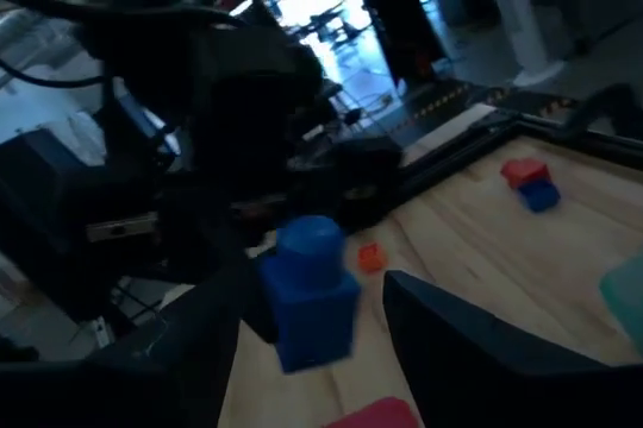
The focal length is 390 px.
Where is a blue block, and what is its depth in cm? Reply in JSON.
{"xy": [540, 194], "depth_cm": 42.9}
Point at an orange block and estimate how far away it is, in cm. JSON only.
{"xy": [373, 260], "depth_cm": 51.6}
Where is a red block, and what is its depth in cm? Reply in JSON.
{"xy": [526, 170], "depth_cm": 45.5}
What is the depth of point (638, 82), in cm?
197.4
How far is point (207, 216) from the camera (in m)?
0.179
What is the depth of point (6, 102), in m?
4.053
